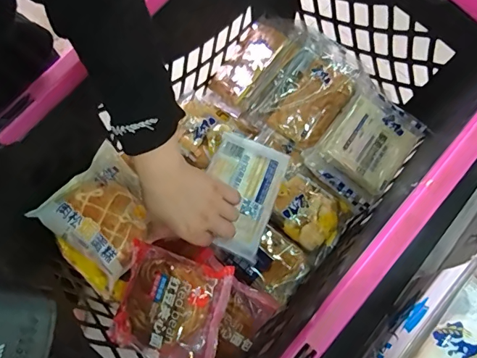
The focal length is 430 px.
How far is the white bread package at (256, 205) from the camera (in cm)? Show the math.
Edge pixels: (257, 142), (220, 247)
Real size ≈ 14.3 cm
Size in the image = √((257 - 220)² + (247 - 142)²) = 111 px
Distance = focal length × real size / size in the image = 430 × 14.3 / 111 = 55.4 cm
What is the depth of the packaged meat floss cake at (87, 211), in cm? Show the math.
Edge pixels: (33, 209), (118, 300)
Real size ≈ 15.3 cm
Size in the image = √((118 - 33)² + (300 - 209)²) = 125 px
Distance = focal length × real size / size in the image = 430 × 15.3 / 125 = 52.6 cm
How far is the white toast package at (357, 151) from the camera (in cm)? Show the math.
Edge pixels: (400, 108), (329, 187)
Real size ≈ 13.9 cm
Size in the image = √((400 - 329)² + (187 - 108)²) = 106 px
Distance = focal length × real size / size in the image = 430 × 13.9 / 106 = 56.4 cm
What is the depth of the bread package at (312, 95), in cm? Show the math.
Edge pixels: (341, 46), (275, 131)
Real size ≈ 15.8 cm
Size in the image = √((341 - 275)² + (131 - 46)²) = 108 px
Distance = focal length × real size / size in the image = 430 × 15.8 / 108 = 62.9 cm
